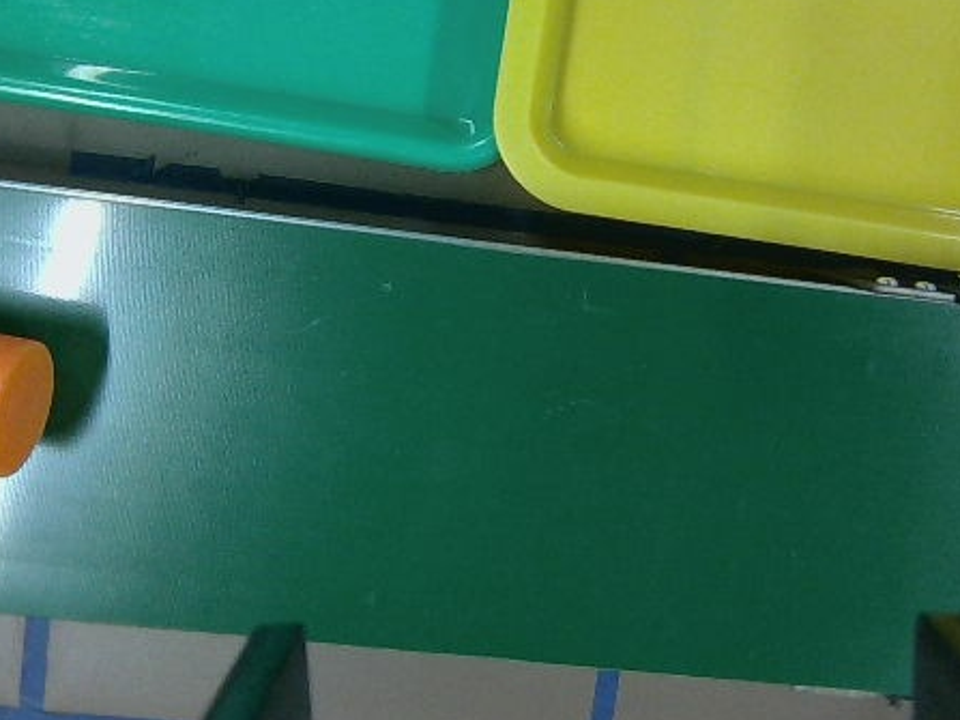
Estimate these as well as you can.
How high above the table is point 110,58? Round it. Measured up from the table, point 110,58 is at 0 centimetres.
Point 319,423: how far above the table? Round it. Measured up from the table, point 319,423 is at 7 centimetres.
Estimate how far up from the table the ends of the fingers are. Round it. The fingertips are 26 centimetres off the table.
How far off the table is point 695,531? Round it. Point 695,531 is 7 centimetres above the table.
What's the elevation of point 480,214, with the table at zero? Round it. Relative to the table, the height of point 480,214 is 0 centimetres.
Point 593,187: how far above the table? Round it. Measured up from the table, point 593,187 is at 3 centimetres.
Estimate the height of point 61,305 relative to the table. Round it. Point 61,305 is 6 centimetres above the table.
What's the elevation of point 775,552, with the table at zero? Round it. Point 775,552 is 7 centimetres above the table.
